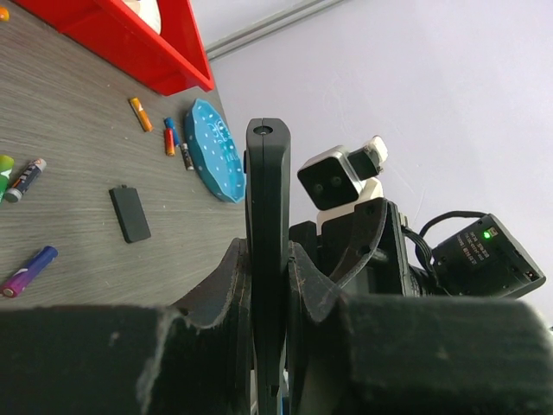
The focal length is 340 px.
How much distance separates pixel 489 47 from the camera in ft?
2.374

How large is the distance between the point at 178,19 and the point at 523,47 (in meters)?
0.700

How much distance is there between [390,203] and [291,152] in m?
0.611

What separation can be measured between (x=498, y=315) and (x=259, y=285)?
0.078 meters

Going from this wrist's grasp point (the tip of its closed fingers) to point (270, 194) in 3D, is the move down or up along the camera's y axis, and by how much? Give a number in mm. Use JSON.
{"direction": "up", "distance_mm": 22}

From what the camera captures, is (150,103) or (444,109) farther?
(444,109)

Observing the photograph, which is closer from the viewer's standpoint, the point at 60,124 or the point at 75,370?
the point at 75,370

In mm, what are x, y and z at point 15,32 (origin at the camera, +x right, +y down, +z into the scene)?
(-218, -148, 281)

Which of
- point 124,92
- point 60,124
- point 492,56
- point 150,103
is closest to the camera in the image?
point 60,124

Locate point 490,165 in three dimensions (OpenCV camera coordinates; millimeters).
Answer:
(456, -94, 719)

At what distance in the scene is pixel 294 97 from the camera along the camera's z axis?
815 mm

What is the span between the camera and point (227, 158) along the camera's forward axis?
0.683m

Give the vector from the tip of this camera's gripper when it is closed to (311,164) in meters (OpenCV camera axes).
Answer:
(0.030, -0.054, 0.121)

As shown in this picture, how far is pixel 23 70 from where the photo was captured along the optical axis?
275mm

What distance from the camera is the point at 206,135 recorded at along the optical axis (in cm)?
62.0

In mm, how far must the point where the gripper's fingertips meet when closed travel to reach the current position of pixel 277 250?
50

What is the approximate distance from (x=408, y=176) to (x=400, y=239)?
1.950 ft

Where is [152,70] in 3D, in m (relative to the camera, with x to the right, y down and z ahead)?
(-0.158, -0.176, 0.427)

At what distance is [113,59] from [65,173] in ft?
0.589

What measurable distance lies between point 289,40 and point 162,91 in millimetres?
456

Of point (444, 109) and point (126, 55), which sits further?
point (444, 109)

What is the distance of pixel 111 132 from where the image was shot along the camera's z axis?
36.1 cm

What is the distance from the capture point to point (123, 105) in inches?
15.73

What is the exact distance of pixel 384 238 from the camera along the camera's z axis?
21.1cm

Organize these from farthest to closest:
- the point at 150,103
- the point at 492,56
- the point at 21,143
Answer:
the point at 492,56 → the point at 150,103 → the point at 21,143

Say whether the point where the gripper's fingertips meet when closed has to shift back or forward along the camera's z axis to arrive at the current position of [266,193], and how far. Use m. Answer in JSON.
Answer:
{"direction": "back", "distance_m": 0.057}

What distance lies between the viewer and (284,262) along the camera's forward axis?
10.5 centimetres
